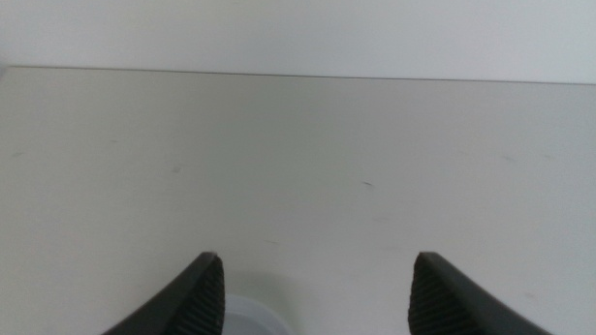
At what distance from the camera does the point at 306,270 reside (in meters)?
0.42

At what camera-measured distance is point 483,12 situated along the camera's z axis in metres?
0.45

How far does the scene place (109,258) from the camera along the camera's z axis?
1.502ft

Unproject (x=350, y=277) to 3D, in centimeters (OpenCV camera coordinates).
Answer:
(4.9, 10.2, 41.0)

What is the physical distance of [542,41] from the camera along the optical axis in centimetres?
46.1

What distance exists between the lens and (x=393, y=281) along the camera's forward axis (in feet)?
1.30

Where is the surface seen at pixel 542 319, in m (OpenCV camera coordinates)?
(0.199, 0.124, 0.361)

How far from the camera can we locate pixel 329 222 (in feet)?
1.46

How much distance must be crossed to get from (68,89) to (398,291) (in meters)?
0.51

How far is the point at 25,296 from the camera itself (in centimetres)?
45.0

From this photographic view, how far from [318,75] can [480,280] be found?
30.9 cm

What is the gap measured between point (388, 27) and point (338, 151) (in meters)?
0.15

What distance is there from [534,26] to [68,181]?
542mm

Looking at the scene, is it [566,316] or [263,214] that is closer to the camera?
[566,316]

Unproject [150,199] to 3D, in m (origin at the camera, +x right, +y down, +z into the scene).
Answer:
(-0.163, 0.036, 0.487)

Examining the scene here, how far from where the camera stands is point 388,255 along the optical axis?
414 millimetres

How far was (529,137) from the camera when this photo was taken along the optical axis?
1.528ft

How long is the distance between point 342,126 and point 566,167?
0.748ft

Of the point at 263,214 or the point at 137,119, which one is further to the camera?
the point at 137,119

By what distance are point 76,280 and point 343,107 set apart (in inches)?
13.57

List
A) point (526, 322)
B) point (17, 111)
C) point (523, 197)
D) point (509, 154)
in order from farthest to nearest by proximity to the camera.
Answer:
point (17, 111) > point (509, 154) > point (523, 197) > point (526, 322)

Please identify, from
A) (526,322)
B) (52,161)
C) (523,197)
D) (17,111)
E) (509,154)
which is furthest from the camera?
(17,111)

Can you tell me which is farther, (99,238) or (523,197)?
(99,238)
